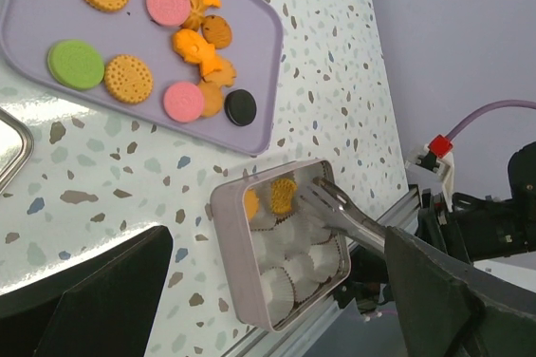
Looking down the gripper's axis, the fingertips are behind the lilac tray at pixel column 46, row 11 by 23.7 cm.
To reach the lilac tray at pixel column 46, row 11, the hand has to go left.
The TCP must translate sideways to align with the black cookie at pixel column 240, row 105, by 6.1 cm left.
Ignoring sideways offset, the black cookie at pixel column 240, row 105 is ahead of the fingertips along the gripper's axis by 29.4 cm.
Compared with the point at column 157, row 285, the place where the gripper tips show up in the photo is higher.
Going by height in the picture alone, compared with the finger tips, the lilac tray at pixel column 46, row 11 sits higher.
